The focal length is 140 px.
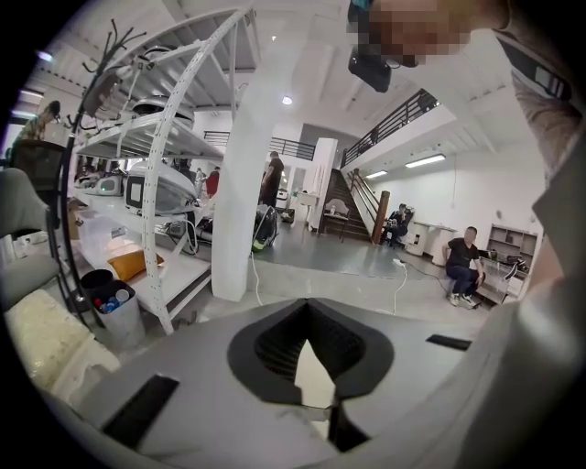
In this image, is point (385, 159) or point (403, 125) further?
point (385, 159)

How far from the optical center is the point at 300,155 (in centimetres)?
551.8

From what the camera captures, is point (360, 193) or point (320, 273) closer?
point (320, 273)

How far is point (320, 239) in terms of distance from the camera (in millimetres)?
2080

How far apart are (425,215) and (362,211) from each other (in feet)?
5.565

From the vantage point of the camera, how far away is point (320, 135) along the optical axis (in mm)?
5510

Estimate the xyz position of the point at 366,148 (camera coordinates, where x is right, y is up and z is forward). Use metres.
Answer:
(2.250, 2.824, 4.019)

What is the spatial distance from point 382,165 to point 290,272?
4.468 m

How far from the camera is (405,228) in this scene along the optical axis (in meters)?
2.930

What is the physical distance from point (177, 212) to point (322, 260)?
3.708 feet

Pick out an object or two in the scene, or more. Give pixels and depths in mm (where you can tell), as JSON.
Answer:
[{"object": "white column", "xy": [240, 183], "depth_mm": 745}, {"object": "metal rack", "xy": [152, 185]}]

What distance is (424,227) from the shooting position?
2.330 m

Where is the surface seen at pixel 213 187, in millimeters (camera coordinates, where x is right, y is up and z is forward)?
(-1322, 683, 1860)

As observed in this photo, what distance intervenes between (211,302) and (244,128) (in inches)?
43.54

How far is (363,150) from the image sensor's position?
13.937 feet

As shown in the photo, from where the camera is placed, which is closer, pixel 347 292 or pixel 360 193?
pixel 347 292

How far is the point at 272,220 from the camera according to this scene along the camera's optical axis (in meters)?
1.128

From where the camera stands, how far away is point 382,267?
1.359 metres
